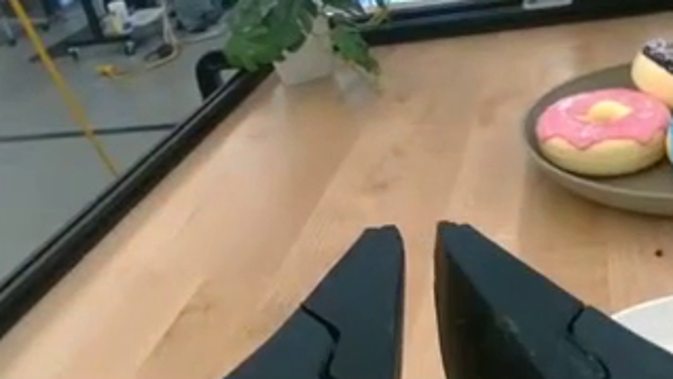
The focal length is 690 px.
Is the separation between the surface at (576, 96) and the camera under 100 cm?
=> Yes.
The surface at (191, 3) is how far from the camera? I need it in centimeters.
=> 375.3 cm.
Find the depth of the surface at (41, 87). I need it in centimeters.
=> 349.8 cm.
